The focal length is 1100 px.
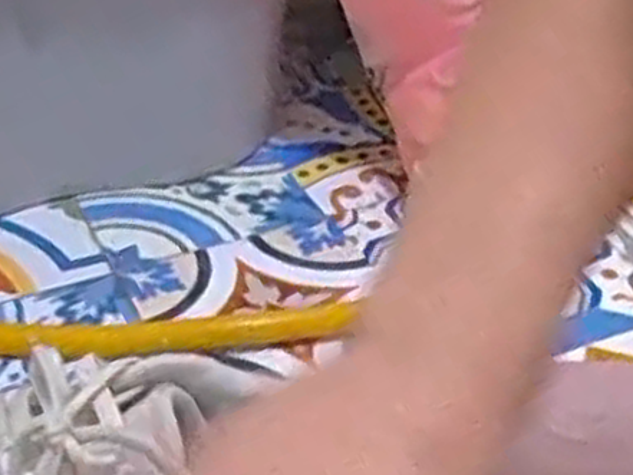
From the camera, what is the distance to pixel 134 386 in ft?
1.559

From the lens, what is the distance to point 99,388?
46.0 cm

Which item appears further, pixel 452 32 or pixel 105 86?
pixel 105 86

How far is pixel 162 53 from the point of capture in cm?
75.7

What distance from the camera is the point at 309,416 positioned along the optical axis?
0.974 ft

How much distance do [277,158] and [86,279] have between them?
7.00 inches

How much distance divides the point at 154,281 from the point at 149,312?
0.026 meters

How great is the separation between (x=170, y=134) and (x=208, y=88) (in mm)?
47

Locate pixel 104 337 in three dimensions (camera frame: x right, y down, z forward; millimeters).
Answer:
(-120, 57, 616)

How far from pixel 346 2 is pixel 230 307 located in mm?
205

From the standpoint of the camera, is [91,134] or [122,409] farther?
[91,134]

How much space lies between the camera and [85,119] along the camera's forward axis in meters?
0.771

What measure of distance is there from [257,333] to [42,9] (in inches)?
9.52

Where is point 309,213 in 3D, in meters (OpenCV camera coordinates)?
(-0.006, -0.017, 0.742)

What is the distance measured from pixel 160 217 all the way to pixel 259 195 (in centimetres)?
7.2

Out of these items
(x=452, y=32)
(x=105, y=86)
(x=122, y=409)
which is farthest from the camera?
(x=105, y=86)

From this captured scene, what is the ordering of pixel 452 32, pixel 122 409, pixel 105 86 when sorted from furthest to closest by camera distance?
pixel 105 86 → pixel 452 32 → pixel 122 409

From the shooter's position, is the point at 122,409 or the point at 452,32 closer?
the point at 122,409

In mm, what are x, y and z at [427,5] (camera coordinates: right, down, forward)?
(65, -139, 660)

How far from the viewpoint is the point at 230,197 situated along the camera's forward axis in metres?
0.751

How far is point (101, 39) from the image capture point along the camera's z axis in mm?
718

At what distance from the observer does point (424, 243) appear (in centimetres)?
30.8

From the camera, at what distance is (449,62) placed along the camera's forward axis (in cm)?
68.3
